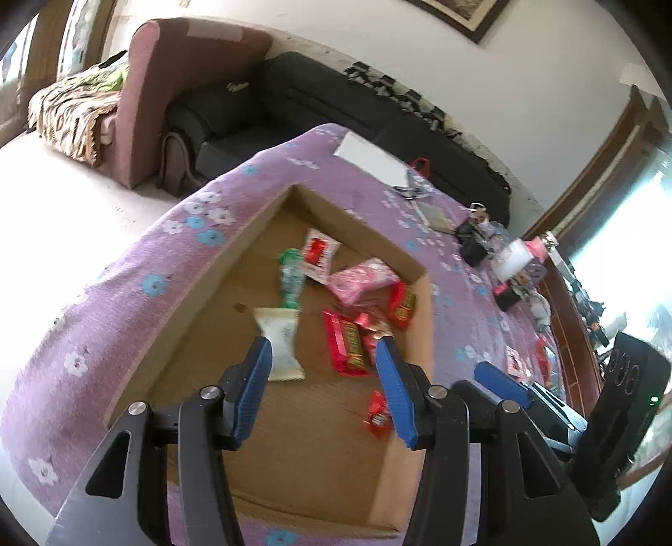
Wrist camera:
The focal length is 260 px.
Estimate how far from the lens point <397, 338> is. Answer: 268 millimeters
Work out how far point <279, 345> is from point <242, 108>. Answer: 1405 millimeters
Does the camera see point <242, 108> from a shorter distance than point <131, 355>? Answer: no
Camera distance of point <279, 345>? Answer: 184 millimeters
